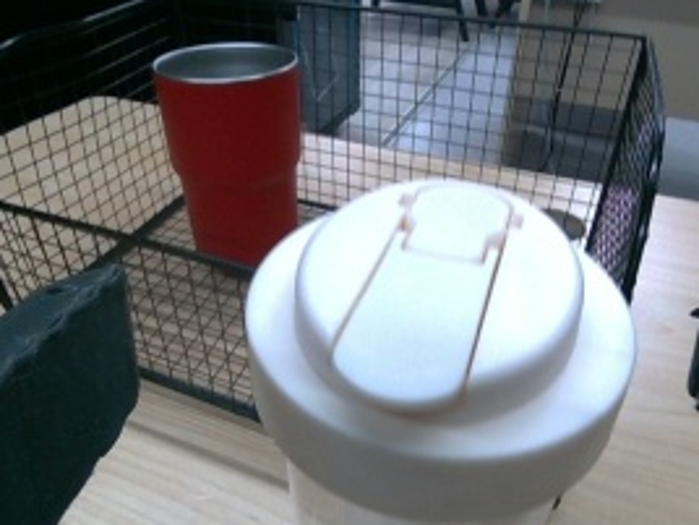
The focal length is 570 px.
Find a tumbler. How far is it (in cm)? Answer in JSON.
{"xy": [233, 152], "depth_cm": 32.3}
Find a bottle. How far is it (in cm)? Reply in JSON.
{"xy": [439, 327], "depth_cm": 10.4}
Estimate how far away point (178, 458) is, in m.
0.281
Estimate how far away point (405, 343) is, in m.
0.102
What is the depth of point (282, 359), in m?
0.112
